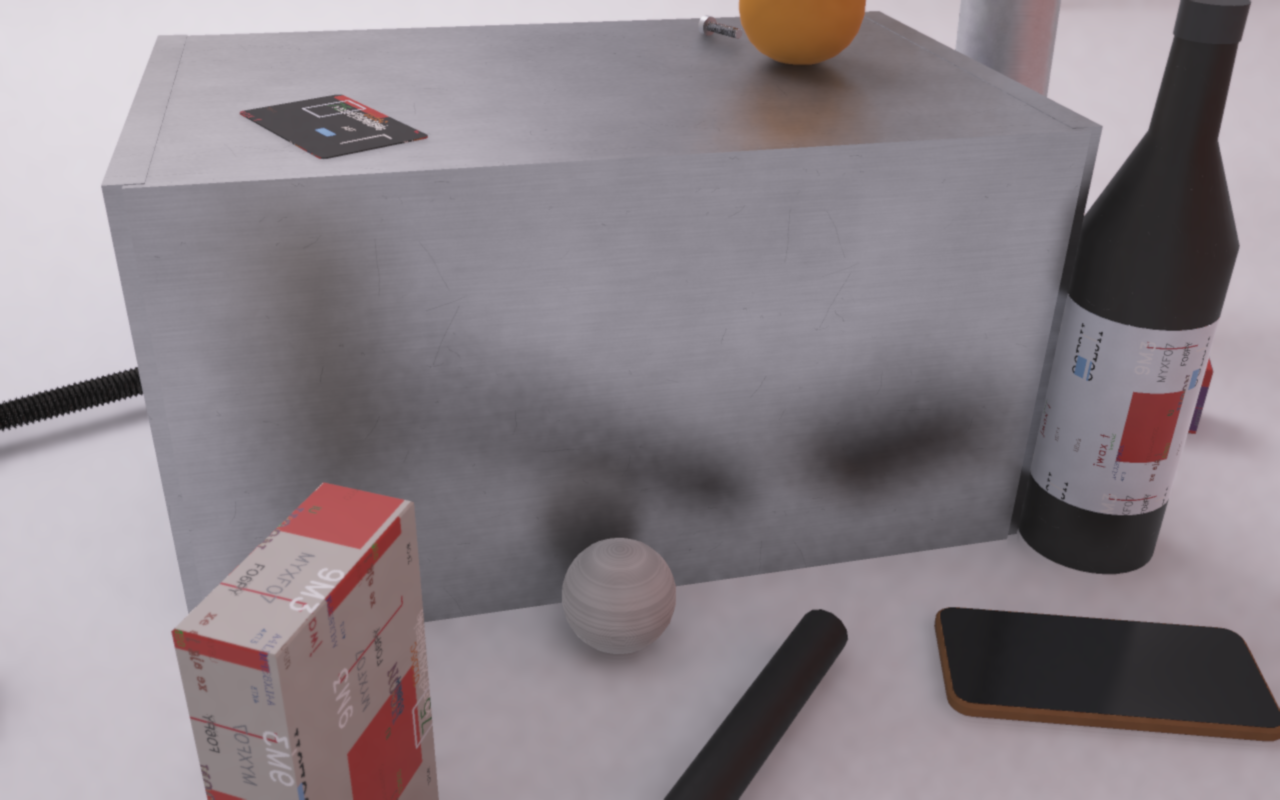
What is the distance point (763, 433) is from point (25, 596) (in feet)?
1.295

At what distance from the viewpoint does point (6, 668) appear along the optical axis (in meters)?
0.591

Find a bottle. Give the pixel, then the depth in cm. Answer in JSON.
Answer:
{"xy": [1140, 317], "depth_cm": 60.1}

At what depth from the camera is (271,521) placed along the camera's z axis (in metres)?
0.576

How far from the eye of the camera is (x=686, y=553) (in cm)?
64.8

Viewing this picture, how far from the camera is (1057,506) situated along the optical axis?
2.197ft

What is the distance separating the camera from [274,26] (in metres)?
1.779

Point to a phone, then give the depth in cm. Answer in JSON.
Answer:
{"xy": [1104, 674], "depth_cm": 59.2}

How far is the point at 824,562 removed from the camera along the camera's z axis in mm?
676

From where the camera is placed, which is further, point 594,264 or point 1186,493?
point 1186,493

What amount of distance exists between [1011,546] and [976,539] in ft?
0.067

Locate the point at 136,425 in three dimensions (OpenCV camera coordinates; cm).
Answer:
(-32.7, 1.7, 79.2)

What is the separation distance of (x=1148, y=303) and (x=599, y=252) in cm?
27.2

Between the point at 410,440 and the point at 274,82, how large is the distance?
0.206 meters

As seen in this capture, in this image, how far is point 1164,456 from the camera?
2.103 feet

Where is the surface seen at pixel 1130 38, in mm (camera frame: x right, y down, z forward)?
(736, -542, 1830)

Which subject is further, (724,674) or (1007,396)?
(1007,396)

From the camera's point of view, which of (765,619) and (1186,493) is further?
(1186,493)

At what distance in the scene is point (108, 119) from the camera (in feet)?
4.487
